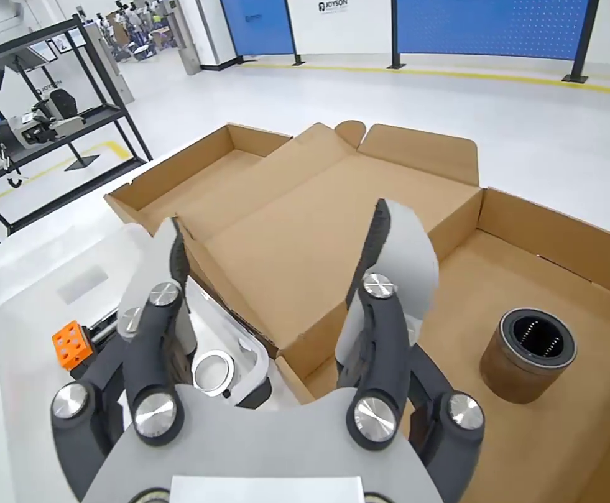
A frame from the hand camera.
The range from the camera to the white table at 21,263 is 54.8 centimetres.
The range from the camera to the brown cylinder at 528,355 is 22.9 centimetres.
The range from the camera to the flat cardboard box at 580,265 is 33.0 centimetres.
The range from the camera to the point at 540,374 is 23.1 centimetres.
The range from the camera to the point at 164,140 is 254.1 centimetres.
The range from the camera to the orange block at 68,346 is 33.2 centimetres.
